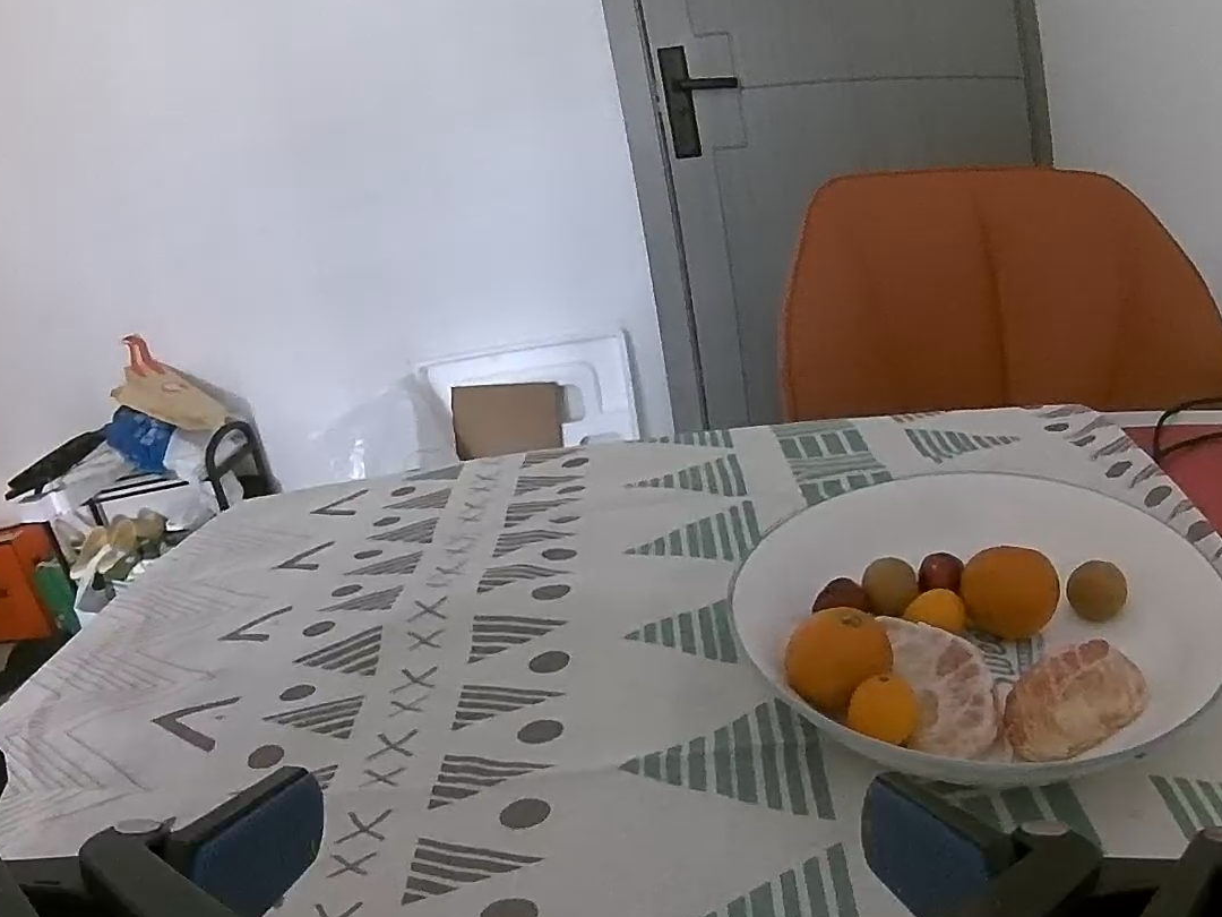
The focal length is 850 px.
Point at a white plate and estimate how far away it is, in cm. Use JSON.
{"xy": [1182, 630], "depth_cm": 27.6}
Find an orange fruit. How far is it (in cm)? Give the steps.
Location: (836, 650)
Endpoints: (796, 691), (875, 619)
Size in pixels = √((875 − 796)² + (691 − 619)²) = 107 px
True size ≈ 3.8 cm
Depth = focal length × true size / size in pixels = 850 × 3.8 / 107 = 30.2 cm
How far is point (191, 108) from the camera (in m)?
1.605
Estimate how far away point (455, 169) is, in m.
1.642
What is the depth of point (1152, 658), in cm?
28.2
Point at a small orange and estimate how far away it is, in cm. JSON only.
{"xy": [887, 712], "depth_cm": 26.7}
